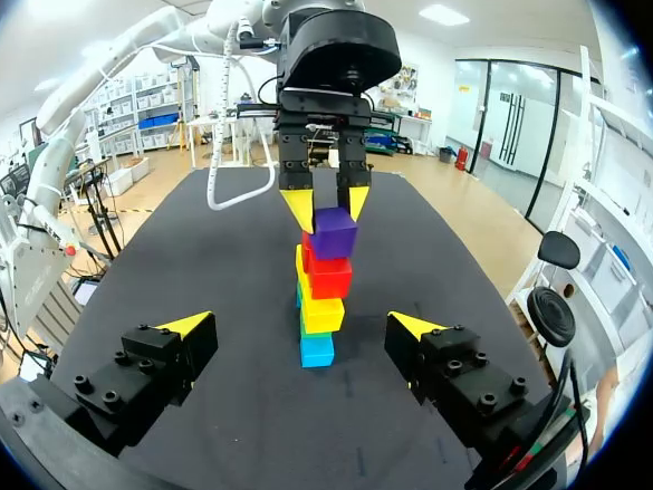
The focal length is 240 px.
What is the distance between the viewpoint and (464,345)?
0.209 ft

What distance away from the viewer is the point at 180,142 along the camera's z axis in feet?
10.463

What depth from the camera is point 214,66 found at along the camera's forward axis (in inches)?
109.49

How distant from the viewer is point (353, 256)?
0.385 m

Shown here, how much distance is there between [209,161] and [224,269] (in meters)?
3.147

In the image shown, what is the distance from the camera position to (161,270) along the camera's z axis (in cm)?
30.3

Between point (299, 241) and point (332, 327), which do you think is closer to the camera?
point (332, 327)

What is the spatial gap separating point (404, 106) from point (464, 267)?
4.462 meters

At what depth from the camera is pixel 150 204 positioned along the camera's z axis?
1.851 meters

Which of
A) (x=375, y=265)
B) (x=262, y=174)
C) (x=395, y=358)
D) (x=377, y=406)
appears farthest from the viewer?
(x=262, y=174)

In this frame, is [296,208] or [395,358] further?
[296,208]

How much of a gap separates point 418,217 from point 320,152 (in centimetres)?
291.2

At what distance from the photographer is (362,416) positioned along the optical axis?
18.5cm

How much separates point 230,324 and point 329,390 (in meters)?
0.139

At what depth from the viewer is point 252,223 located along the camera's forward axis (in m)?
0.429

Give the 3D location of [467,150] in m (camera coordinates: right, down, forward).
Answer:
(2.731, -1.762, 3.678)

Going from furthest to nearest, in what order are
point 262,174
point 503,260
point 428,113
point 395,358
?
point 428,113 > point 503,260 > point 262,174 > point 395,358

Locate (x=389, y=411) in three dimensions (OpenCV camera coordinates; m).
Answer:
(0.066, 0.168, 0.189)

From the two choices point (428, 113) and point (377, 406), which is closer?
point (377, 406)

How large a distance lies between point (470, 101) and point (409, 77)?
1.267 meters

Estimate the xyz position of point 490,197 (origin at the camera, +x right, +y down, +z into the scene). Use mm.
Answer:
(2473, -675, 2863)

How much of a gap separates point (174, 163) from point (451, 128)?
5.111 metres

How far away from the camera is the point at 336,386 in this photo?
21.1cm
